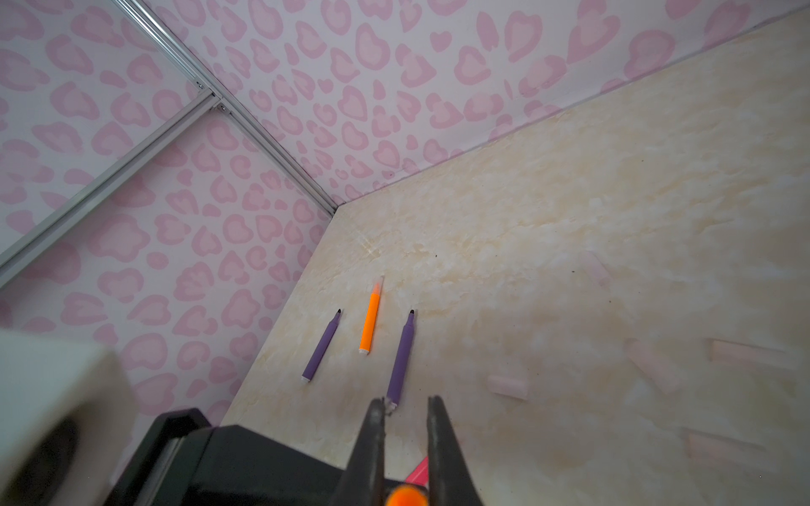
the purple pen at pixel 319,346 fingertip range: 42.7 cm
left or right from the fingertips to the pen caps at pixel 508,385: right
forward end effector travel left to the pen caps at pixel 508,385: 13.3 cm
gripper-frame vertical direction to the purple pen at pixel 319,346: down
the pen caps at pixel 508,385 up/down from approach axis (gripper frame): 14.7 cm down
